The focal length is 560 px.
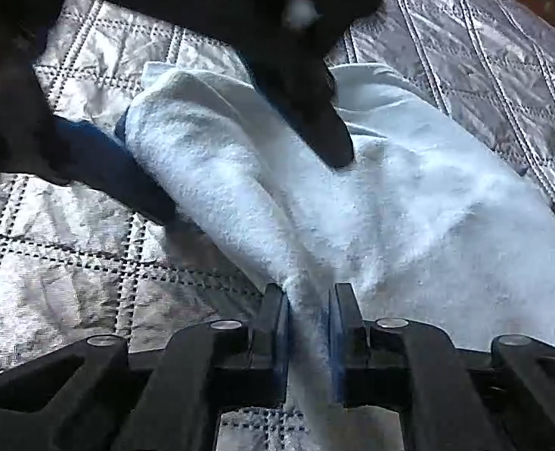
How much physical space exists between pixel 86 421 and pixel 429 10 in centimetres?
39.4

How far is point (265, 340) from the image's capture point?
0.10m

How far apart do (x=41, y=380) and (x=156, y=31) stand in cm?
26.1

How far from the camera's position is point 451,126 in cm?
26.6

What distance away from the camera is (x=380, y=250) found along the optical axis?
196 mm

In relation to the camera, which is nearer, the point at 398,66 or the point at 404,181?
the point at 404,181

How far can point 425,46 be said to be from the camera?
0.35m

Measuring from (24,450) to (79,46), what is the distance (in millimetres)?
258

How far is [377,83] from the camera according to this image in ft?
0.94

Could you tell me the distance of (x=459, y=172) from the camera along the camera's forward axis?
9.61 inches

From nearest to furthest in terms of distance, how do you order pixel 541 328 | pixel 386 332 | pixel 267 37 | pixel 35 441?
1. pixel 35 441
2. pixel 386 332
3. pixel 267 37
4. pixel 541 328

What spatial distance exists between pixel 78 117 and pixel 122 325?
0.11m

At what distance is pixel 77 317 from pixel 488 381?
0.473ft

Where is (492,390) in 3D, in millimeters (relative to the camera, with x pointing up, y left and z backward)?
(-26, -33, -81)

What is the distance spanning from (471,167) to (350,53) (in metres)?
0.12

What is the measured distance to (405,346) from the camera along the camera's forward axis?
0.09m

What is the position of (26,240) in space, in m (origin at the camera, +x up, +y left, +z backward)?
(-0.007, 0.094, -0.198)

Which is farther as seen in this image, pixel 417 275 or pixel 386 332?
pixel 417 275

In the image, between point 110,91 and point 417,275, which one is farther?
point 110,91

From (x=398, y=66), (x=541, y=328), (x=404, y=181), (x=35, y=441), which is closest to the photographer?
(x=35, y=441)

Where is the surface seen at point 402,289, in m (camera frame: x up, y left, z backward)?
(-0.022, -0.042, -0.187)

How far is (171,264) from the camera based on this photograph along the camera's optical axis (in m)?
0.21

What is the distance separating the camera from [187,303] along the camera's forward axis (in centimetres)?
19.9
